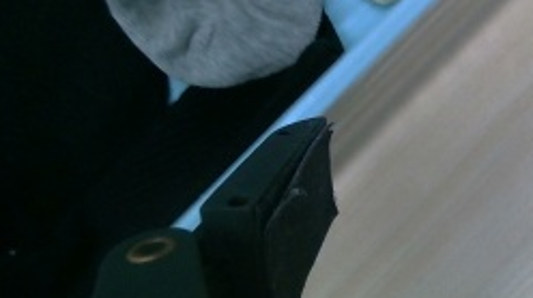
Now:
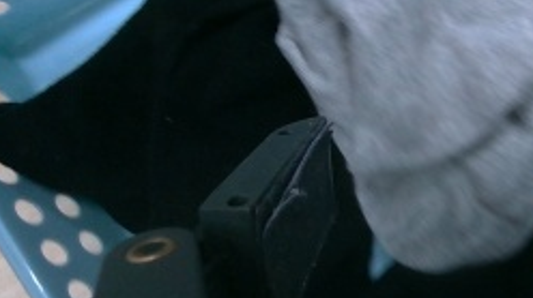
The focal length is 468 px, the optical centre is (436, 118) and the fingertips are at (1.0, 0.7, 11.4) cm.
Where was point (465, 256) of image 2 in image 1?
[250, 60]
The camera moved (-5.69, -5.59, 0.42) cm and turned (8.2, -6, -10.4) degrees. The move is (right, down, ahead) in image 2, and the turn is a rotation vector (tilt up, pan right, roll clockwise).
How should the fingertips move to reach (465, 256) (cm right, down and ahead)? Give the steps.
Match in image 1: (250, 60)
Lens distortion: small
Without the rotation = (250, 60) rotated by (-8.2, 6, 10.4) degrees = (313, 101)
Disparity in y = 101 - 256 = -155 px
Pixels from centre = 101 - 118 = -17 px
Depth = (focal length * move down - pixels from centre * move ahead) / disparity = (468 * (-5.59) - (-17) * 0.42) / (-155) = (-2616.12 - (-7.14)) / (-155) = -2608.98 / (-155) = 16.8 cm
Right of the camera = (x - centre x) * depth / focal length = (465 - 436) * 16.8 / 468 = 1.0 cm
Down from the camera = (y - centre y) * depth / focal length = (256 - 118) * 16.8 / 468 = 5.0 cm
From the fingertips = (right, down, depth) - fingertips = (1.0, 5.0, 16.8) - (1.0, 0.7, 11.4) = (0.0, 4.3, 5.4) cm
Is that point where the fingertips would close? no
